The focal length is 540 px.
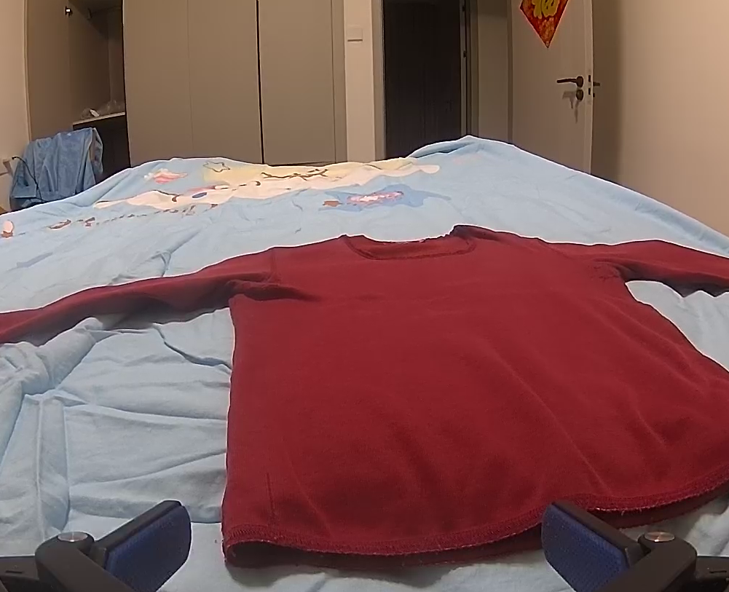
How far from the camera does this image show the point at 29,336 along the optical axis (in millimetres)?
442

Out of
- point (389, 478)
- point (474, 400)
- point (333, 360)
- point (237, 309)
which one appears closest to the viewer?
point (389, 478)

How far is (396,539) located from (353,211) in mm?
784

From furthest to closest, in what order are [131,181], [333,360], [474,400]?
[131,181] → [333,360] → [474,400]

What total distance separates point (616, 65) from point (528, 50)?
1.652 ft

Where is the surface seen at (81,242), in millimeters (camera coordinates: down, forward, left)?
(-118, 937, 534)

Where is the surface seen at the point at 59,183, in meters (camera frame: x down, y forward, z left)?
(-0.659, 2.568, 1.627)

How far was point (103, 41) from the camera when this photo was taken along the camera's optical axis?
10.986 feet

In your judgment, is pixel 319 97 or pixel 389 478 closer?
pixel 389 478

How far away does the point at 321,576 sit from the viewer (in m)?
0.24

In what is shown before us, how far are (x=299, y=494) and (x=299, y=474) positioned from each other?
1.5 cm

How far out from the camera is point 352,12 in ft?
9.55

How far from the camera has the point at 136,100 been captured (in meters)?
2.99

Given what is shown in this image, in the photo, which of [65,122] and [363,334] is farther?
[65,122]

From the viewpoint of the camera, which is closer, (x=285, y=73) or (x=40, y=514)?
(x=40, y=514)

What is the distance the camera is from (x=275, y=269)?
0.62 metres

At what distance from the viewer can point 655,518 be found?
26.7 cm

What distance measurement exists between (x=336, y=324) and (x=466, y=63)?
4474 millimetres

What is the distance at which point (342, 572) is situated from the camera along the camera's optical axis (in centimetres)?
24.8

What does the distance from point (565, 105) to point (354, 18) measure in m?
1.32

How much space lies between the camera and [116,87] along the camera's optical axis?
3.45m

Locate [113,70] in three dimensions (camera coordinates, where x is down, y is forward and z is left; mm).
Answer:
(-1710, 3453, 1805)

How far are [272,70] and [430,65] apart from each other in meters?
2.07
